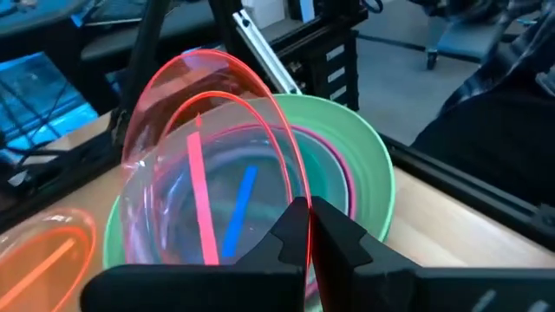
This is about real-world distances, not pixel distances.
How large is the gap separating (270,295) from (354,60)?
0.578m

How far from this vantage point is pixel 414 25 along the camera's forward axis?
2204mm

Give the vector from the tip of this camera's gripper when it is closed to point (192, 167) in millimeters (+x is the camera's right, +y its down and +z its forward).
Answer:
(-61, -14, 52)

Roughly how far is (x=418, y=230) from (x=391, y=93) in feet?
5.307

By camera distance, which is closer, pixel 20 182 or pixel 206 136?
pixel 206 136

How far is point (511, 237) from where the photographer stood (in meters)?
0.208

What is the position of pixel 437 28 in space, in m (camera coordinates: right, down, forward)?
(1.117, -0.928, 1.973)

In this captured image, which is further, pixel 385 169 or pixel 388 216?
pixel 385 169

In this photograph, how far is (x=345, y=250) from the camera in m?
0.065

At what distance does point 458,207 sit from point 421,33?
7.511 feet

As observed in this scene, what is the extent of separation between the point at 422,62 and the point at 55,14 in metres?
1.923

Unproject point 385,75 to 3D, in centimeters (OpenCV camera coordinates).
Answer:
(68.5, -54.0, 181.9)

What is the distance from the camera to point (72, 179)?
1.160 feet

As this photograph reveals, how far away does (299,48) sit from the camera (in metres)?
0.474

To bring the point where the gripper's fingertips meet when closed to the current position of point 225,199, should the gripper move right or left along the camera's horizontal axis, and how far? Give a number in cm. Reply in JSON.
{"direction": "left", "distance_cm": 4.0}

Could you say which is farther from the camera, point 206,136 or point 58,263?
point 58,263

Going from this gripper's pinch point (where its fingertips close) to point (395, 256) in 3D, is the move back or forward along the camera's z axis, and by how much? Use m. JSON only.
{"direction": "back", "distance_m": 0.047}

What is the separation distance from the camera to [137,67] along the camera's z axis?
34.5 centimetres

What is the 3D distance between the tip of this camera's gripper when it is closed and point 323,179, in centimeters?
12.6

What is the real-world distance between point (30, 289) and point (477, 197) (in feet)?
1.353

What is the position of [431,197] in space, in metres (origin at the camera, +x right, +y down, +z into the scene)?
(0.133, 0.034, 0.245)

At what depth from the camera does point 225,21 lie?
37.8 centimetres

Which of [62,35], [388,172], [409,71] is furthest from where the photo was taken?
[409,71]

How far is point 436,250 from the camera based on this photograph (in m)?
0.212

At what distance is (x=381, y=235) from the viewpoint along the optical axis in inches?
7.15

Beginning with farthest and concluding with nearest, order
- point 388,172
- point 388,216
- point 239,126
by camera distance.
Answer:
1. point 388,172
2. point 388,216
3. point 239,126

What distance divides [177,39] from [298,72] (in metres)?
0.276
